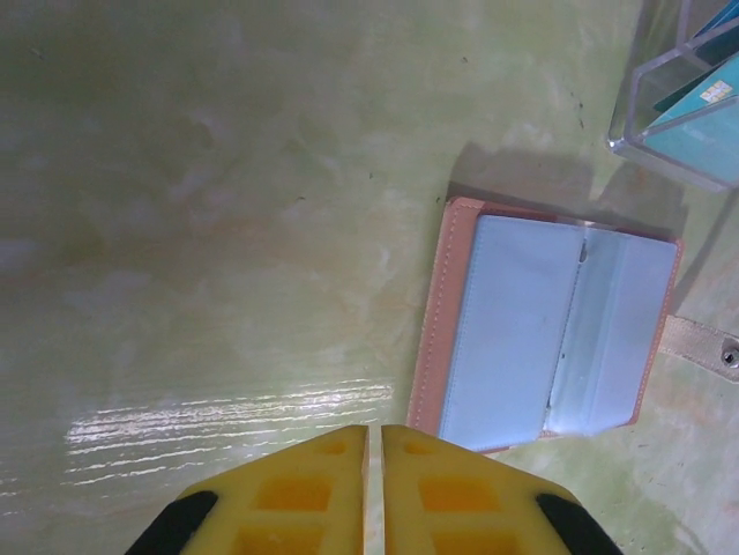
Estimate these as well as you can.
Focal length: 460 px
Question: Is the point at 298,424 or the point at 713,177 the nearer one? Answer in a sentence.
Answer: Looking at the point at 298,424 and the point at 713,177, what sits nearer the lens is the point at 298,424.

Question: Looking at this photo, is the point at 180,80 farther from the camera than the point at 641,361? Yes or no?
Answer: no

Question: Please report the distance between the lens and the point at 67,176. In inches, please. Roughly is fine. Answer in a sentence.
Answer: From where the picture was taken, the point at 67,176 is about 4 inches away.

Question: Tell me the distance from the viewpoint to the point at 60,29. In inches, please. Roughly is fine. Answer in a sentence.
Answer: The point at 60,29 is at a depth of 4 inches.

